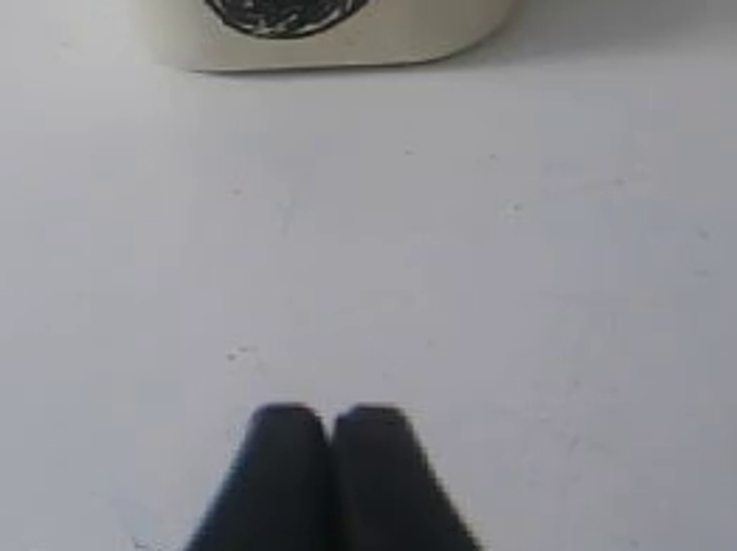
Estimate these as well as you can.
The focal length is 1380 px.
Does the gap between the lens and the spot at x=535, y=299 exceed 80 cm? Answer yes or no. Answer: No.
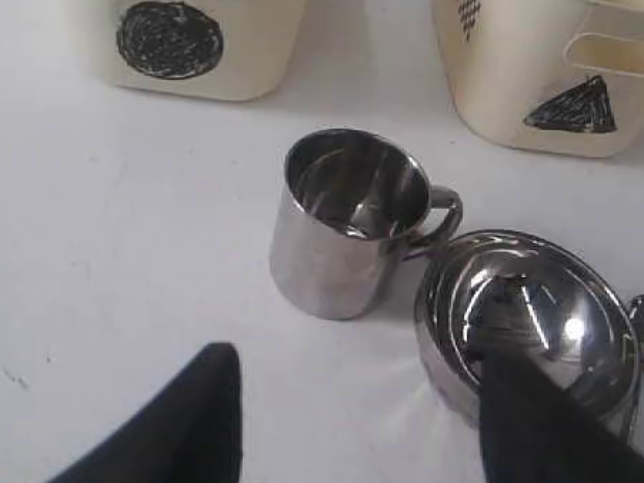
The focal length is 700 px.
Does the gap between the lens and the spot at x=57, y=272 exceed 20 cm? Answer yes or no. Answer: Yes.
